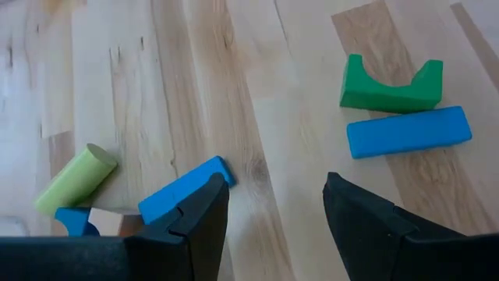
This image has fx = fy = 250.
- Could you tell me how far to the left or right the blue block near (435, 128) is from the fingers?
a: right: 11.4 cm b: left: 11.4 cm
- a
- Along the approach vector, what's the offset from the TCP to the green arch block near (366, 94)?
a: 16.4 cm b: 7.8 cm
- b
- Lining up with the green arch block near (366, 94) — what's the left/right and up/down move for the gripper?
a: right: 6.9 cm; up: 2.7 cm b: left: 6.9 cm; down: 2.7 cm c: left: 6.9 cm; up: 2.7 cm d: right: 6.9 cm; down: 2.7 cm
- a
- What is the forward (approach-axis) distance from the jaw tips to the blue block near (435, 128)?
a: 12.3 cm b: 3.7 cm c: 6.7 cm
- c
